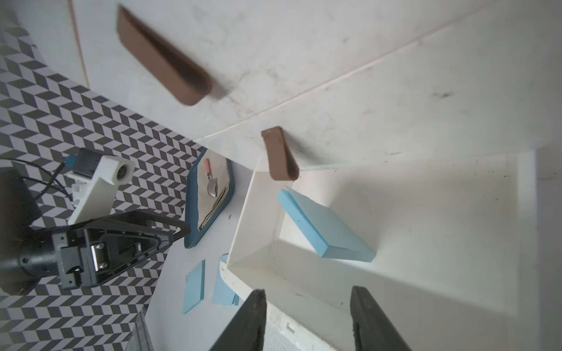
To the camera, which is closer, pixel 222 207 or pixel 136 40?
pixel 136 40

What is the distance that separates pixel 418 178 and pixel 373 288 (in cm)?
9.9

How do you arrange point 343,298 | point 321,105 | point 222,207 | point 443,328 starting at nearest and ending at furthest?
point 321,105
point 443,328
point 343,298
point 222,207

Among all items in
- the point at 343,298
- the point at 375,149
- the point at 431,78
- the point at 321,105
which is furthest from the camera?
the point at 343,298

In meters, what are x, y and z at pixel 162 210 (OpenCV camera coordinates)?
(-0.432, 0.082, 0.634)

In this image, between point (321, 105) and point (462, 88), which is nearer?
point (462, 88)

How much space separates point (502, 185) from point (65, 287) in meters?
0.425

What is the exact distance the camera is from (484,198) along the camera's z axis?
0.140m

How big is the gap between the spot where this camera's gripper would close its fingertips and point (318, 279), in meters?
0.128

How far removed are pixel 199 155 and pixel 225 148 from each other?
530 millimetres

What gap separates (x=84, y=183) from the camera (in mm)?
245

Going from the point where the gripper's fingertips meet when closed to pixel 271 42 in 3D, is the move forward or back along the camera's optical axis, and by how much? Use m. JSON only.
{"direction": "back", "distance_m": 0.029}

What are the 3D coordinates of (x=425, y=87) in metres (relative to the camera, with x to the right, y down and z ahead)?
(0.045, -0.031, 0.068)

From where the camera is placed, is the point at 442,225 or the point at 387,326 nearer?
the point at 387,326

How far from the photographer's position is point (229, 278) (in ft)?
0.683

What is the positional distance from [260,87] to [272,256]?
22.3cm

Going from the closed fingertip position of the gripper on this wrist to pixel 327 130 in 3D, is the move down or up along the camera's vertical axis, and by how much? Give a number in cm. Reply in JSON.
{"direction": "up", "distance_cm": 7.8}

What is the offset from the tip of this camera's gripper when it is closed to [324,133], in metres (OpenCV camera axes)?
(0.016, -0.077, 0.018)

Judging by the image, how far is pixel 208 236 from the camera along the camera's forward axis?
1.459ft

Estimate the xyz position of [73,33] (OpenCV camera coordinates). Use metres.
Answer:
(-0.102, -0.064, 0.090)

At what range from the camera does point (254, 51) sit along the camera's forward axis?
0.235ft

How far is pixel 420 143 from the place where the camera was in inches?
3.85

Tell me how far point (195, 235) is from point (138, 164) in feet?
0.990

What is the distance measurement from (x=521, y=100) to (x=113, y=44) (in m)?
0.162

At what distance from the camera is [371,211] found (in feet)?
0.627

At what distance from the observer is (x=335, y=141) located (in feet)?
0.386

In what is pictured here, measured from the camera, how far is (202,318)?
0.358 m
